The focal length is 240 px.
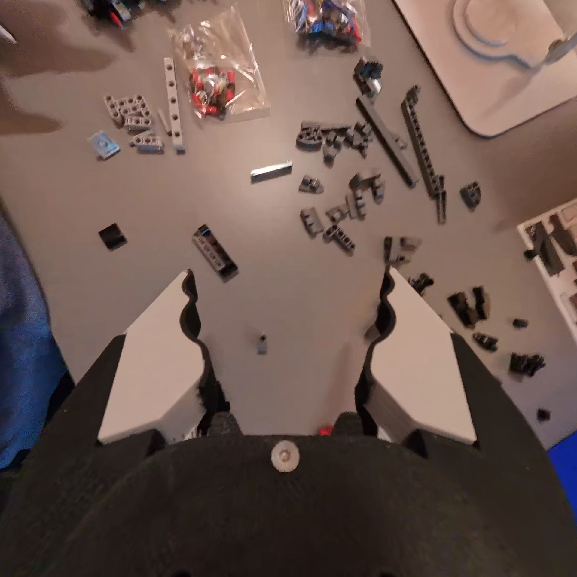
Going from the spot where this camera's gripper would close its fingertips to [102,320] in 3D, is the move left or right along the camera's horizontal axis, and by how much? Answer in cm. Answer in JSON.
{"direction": "left", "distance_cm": 15.5}

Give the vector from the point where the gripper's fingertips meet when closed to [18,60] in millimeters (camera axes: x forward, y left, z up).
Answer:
(60, 238, 185)

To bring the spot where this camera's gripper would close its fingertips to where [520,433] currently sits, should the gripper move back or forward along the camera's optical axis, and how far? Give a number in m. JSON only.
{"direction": "back", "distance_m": 0.095}

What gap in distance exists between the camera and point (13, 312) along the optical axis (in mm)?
182

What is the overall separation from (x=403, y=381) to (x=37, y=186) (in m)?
0.302

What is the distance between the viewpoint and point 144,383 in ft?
0.221

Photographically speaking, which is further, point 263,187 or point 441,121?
point 441,121

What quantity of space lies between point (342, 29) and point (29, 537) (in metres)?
0.367

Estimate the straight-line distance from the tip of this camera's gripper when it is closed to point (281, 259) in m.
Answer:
0.071

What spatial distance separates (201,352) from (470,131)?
1.111 feet

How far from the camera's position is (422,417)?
6.0cm

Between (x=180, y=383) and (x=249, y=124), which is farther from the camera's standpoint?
(x=249, y=124)

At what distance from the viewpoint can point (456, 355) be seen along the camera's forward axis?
0.077 m

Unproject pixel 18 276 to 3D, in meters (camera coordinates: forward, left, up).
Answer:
(0.189, 0.211, 0.009)

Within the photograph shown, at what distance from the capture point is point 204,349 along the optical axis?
7.9 centimetres

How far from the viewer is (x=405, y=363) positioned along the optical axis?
7.4 centimetres

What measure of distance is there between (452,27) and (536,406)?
40.2 cm

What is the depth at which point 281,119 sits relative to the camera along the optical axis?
0.235m

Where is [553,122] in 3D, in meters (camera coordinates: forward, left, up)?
(0.267, -0.293, 0.183)

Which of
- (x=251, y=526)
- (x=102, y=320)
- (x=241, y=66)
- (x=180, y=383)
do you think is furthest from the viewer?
(x=241, y=66)

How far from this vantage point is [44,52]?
21.6 centimetres

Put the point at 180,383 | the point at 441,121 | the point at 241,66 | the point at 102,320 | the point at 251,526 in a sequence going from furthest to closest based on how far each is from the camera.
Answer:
the point at 441,121 → the point at 241,66 → the point at 102,320 → the point at 180,383 → the point at 251,526

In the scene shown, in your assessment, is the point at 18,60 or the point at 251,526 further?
the point at 18,60

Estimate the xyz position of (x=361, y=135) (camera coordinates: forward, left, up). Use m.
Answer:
(0.240, -0.072, 0.152)

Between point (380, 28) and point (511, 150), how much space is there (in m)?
0.190

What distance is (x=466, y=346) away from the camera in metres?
0.080

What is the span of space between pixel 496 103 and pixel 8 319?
489mm
